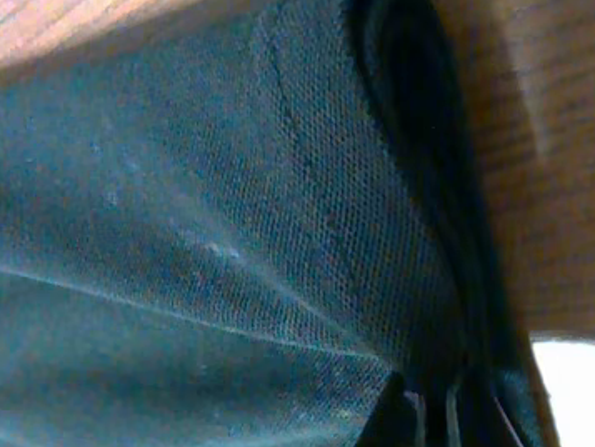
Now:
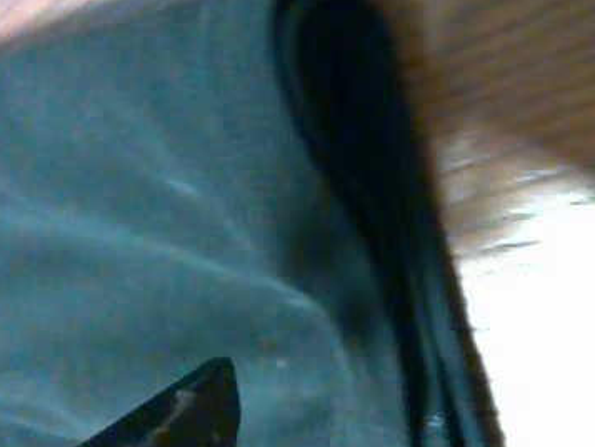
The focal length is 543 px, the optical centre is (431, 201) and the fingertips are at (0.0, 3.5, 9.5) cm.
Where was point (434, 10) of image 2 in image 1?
[516, 30]
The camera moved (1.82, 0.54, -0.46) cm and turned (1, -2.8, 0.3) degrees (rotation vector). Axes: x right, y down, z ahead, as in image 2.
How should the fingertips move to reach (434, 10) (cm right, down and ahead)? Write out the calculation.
In image 1: (516, 30)
Lens distortion: small
Without the rotation = (516, 30) rotated by (-1, 2.8, -0.3) degrees = (542, 38)
Parallax in x = 542 - 434 = 108 px
Pixels from centre = 542 - 431 = 111 px
Depth = (focal length * move right - pixels from centre * move ahead) / parallax = (543 * 1.82 - 111 * (-0.46)) / 108 = (988.26 - (-51.06)) / 108 = 1039.32 / 108 = 9.6 cm
Right of the camera = (x - centre x) * depth / focal length = (434 - 431) * 9.6 / 543 = 0.1 cm
Down from the camera = (y - centre y) * depth / focal length = (10 - 201) * 9.6 / 543 = -3.4 cm
Offset = (right, down, depth) - fingertips = (0.1, -3.4, 9.6) - (0.0, 3.5, 9.5) = (0.1, -6.9, 0.1) cm
If I closed now, would that point be between the fingertips? no
